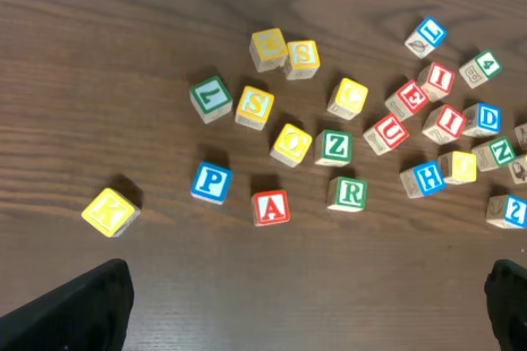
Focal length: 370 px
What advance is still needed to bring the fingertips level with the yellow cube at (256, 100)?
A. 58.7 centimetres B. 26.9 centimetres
B.
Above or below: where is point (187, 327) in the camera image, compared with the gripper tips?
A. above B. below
B.
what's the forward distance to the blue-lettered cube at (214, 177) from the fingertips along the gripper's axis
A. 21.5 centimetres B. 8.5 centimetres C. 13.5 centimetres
A.
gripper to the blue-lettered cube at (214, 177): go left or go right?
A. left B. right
A.
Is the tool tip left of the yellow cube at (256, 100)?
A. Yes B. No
B.
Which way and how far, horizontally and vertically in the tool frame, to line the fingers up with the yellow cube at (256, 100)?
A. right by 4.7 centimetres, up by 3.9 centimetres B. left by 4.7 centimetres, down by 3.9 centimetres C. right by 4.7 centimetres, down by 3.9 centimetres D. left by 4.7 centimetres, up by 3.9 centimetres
B.
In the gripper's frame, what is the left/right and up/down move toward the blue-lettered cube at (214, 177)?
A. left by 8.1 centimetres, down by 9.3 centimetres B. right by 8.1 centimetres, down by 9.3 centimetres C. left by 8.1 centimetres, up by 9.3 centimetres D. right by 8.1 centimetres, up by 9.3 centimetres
A.
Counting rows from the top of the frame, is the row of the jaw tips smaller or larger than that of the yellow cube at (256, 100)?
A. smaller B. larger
B.
